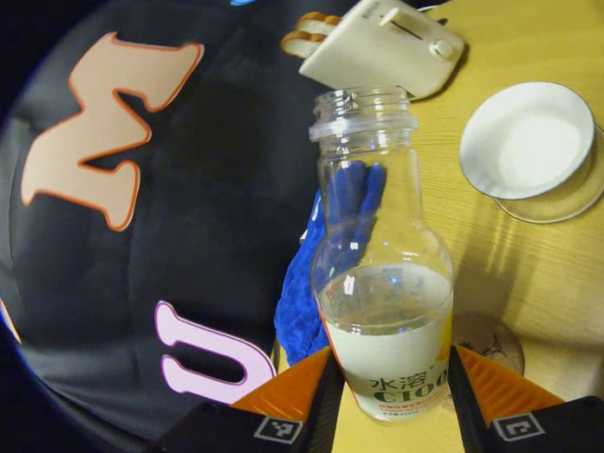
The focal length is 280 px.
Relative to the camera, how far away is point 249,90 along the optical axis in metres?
0.446

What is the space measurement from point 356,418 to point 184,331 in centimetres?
37.9

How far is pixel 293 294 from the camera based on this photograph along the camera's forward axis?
40.8cm

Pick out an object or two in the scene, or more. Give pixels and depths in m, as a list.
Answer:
- bottle [380, 265]: 0.086 m

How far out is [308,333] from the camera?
340 mm

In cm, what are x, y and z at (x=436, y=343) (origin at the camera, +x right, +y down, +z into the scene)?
(4.8, 5.2, 8.9)

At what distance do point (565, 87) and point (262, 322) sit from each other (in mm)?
609

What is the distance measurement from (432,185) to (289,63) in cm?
39.1

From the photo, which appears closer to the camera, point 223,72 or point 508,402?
point 508,402

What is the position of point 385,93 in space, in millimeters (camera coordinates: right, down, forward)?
(24, -50, 79)

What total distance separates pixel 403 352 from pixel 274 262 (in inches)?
17.87

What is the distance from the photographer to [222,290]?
51.0 cm

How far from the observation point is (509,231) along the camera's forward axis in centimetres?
15.0

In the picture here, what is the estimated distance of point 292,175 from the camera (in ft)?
1.633

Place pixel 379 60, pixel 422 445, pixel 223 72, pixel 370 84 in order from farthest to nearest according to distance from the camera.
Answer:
1. pixel 223 72
2. pixel 370 84
3. pixel 379 60
4. pixel 422 445

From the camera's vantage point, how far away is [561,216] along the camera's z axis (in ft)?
0.361

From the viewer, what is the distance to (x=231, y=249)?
1.641ft
